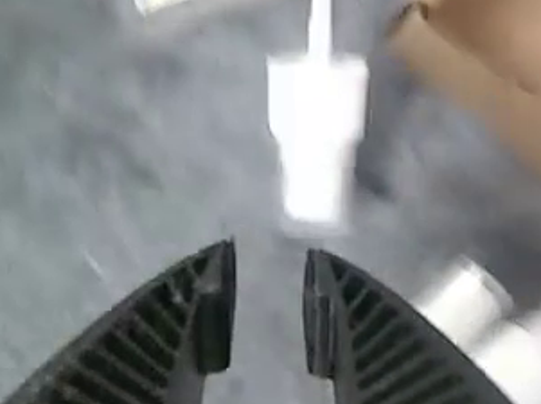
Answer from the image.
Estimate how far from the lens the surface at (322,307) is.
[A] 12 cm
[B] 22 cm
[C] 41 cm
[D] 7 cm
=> A
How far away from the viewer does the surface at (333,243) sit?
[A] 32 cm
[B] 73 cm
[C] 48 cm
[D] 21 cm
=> D
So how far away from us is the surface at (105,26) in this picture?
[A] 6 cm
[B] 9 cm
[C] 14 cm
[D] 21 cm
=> D
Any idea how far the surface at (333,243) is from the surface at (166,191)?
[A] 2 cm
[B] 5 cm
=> B
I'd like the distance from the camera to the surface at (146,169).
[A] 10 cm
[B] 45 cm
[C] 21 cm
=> C
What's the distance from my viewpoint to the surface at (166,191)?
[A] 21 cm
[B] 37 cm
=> A
